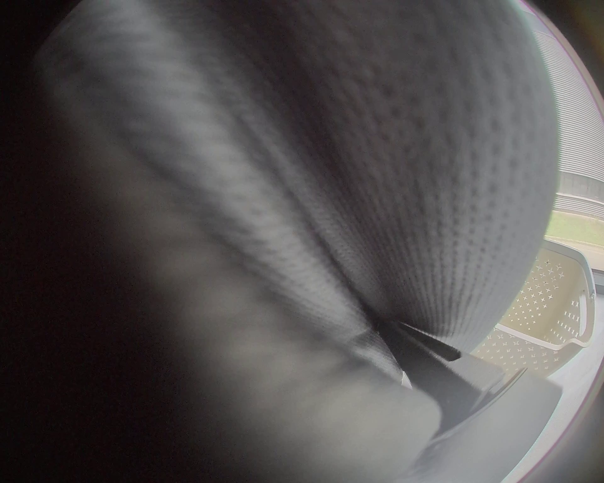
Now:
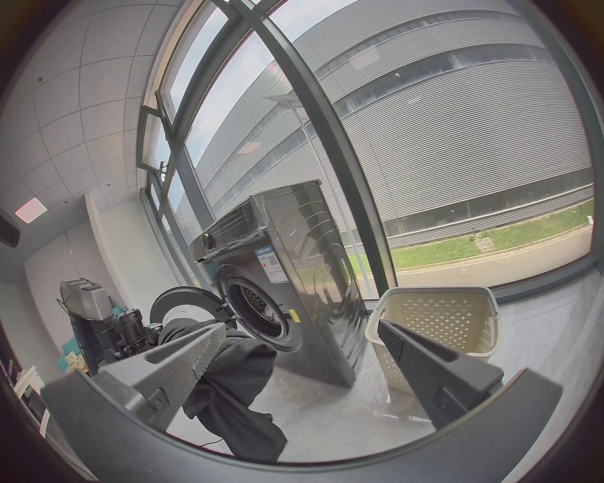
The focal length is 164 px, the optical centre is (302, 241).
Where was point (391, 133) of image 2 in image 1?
out of view
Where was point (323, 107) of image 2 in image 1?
out of view
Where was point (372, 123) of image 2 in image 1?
out of view
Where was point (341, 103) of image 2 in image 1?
out of view
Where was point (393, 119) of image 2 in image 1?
out of view
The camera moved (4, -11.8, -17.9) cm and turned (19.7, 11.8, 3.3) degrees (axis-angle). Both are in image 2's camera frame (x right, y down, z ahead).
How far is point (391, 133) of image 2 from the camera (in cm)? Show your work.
Match in image 1: out of view, so can't triangulate
Estimated depth ≈ 53.5 cm
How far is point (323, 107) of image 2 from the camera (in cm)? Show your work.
Match in image 1: out of view, so can't triangulate
Estimated depth ≈ 52.0 cm
